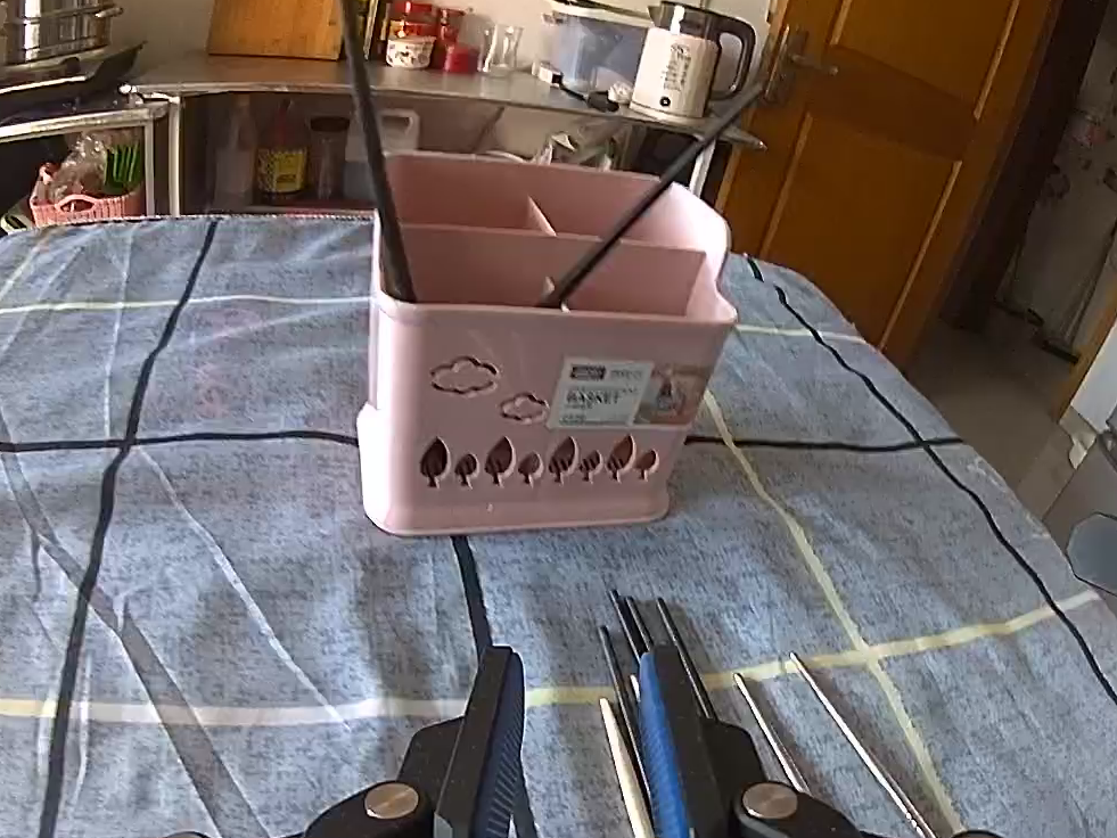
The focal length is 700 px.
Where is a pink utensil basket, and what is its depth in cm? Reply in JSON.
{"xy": [503, 416], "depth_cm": 28.0}
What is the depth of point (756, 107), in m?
1.305
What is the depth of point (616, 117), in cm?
113.8
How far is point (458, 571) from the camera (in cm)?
28.7
